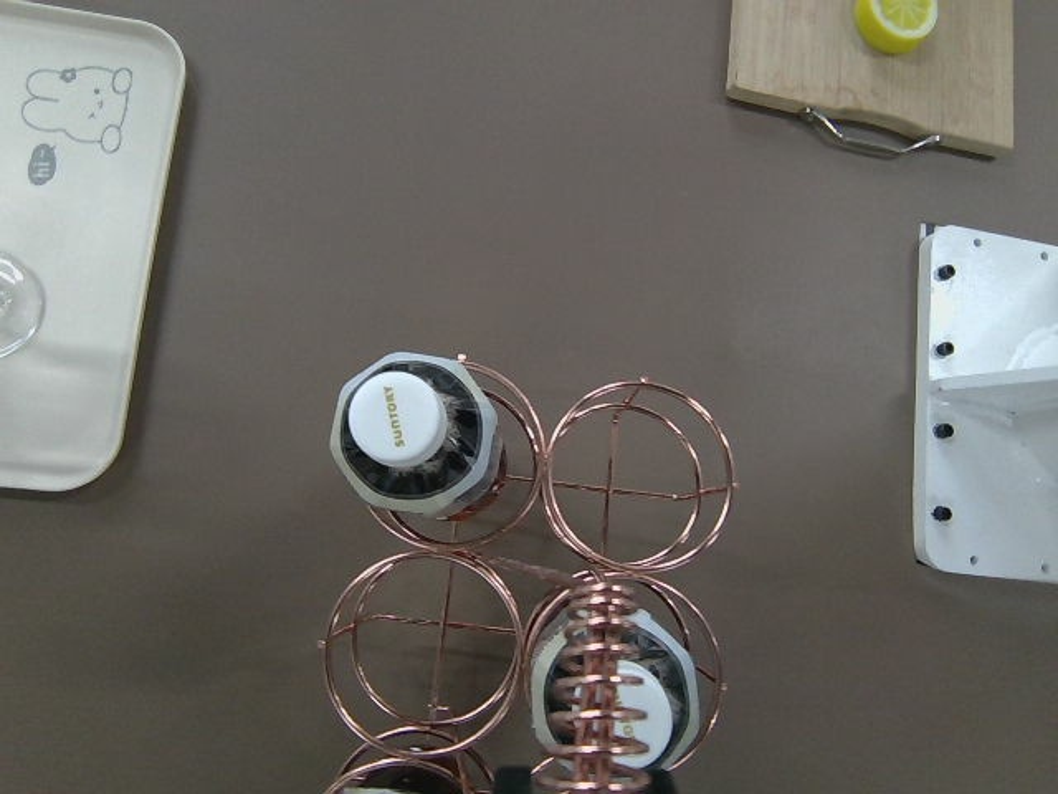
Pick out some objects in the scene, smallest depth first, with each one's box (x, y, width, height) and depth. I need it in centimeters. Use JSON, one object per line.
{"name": "clear glass", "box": [0, 251, 45, 106], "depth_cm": 47.1}
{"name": "white plastic tray", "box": [0, 0, 185, 491], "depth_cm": 49.6}
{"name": "white plastic tray", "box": [914, 227, 144, 355], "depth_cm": 56.3}
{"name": "wooden cutting board", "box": [727, 0, 286, 155], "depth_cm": 58.6}

